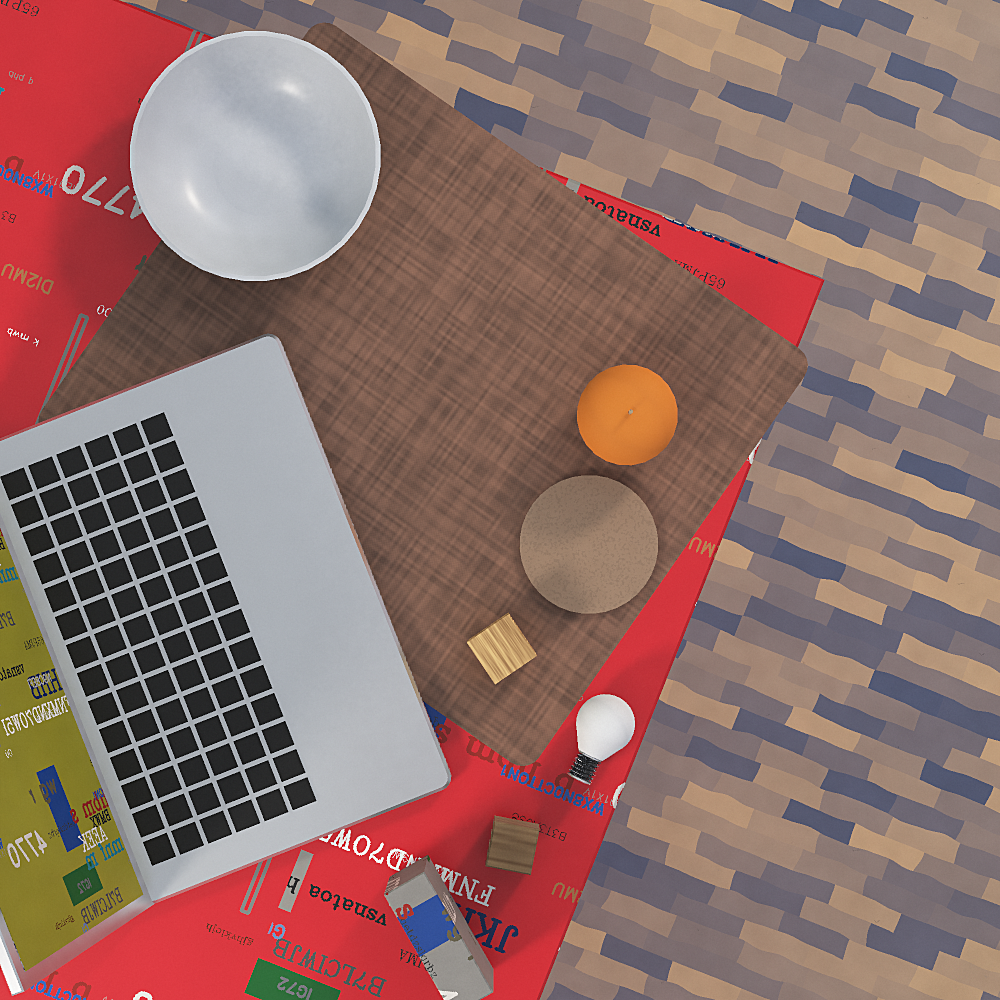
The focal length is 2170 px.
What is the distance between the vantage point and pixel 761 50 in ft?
7.37

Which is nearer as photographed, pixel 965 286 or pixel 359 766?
pixel 359 766

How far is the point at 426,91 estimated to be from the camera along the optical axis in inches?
54.48

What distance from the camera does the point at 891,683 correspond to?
7.336 ft

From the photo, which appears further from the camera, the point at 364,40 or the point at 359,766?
the point at 364,40

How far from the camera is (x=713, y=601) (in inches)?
88.09

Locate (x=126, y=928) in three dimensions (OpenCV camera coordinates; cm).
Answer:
(-23.7, 27.2, 137.6)

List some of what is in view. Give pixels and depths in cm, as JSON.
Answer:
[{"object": "bulb", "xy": [600, 733], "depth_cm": 134.2}, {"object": "bowl", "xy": [255, 156], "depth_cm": 137.9}]

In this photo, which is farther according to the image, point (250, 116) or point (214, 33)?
point (214, 33)

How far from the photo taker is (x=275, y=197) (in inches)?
54.28

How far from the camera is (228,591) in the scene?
1.37 meters

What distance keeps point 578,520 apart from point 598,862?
0.93 meters

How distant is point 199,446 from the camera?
4.489 feet

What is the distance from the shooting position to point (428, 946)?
4.281 feet

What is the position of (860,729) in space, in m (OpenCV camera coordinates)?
(0.372, 0.237, 2.235)

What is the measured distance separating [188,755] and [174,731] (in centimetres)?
1.7

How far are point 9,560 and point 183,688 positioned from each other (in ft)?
0.44

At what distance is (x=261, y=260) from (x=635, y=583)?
0.31 metres
